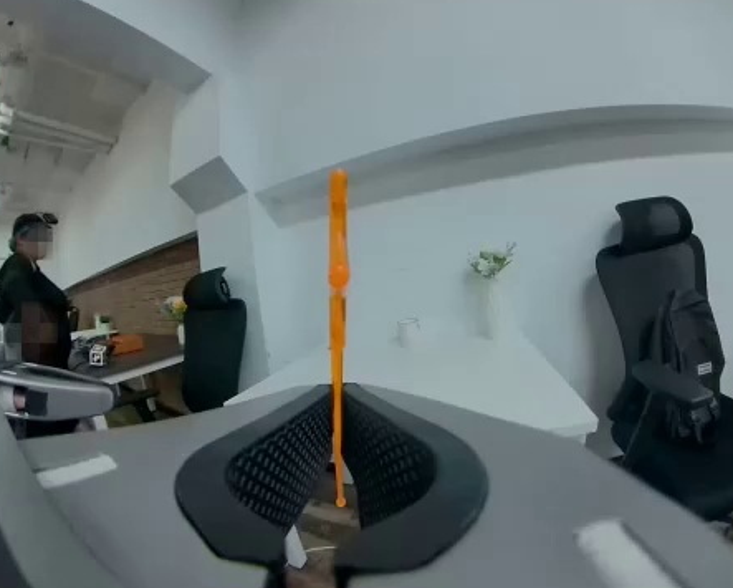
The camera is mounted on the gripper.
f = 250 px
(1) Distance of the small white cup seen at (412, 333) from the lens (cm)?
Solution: 89.4 centimetres.
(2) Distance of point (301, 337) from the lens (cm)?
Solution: 118.0 centimetres.
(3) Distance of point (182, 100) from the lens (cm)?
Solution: 91.3 centimetres.
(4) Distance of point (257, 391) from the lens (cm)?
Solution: 66.7 centimetres.
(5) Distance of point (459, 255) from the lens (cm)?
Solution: 92.7 centimetres.
